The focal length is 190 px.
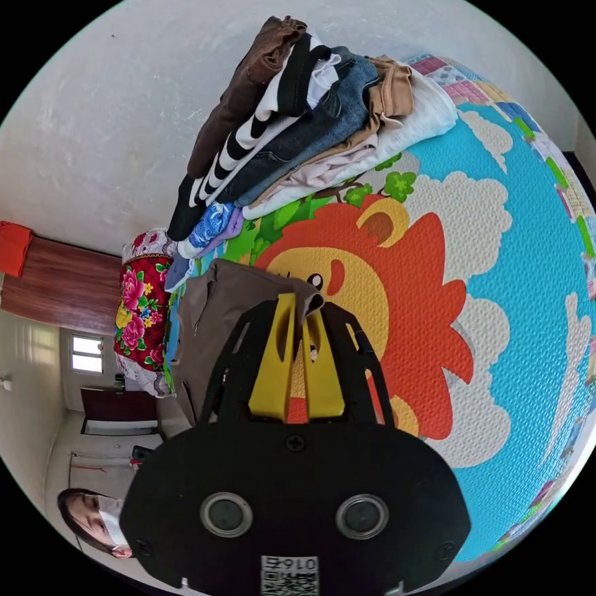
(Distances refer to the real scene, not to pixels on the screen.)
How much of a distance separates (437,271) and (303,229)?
0.805 feet

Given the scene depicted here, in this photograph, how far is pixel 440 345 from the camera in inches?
6.52

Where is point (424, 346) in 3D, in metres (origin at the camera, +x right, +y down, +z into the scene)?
(0.139, 0.053, 0.178)

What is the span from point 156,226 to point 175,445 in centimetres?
151.8

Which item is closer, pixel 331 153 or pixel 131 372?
pixel 331 153

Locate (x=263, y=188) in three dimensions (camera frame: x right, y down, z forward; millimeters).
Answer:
(-74, -234, 365)

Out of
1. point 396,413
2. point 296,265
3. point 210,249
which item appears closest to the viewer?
point 396,413

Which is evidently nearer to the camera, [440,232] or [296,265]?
[440,232]

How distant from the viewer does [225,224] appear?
1.547 feet

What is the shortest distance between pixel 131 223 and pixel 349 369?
160.2 cm

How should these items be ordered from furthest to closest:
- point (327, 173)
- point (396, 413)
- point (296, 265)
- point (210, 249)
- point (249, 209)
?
1. point (210, 249)
2. point (249, 209)
3. point (296, 265)
4. point (327, 173)
5. point (396, 413)

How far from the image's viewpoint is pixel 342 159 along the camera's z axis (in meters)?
0.241

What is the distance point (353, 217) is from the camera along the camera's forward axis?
0.904 ft

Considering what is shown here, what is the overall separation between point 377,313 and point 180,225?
684mm

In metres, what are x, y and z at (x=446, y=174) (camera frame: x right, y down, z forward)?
(0.199, -0.165, 0.174)

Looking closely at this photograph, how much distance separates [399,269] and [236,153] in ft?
0.959

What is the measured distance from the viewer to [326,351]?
0.080 metres

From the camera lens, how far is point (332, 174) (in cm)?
27.0

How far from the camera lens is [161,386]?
37.57 inches

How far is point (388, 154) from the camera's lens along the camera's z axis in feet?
0.720

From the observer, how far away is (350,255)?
267mm

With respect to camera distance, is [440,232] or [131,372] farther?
[131,372]

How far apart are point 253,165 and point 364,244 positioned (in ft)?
0.740
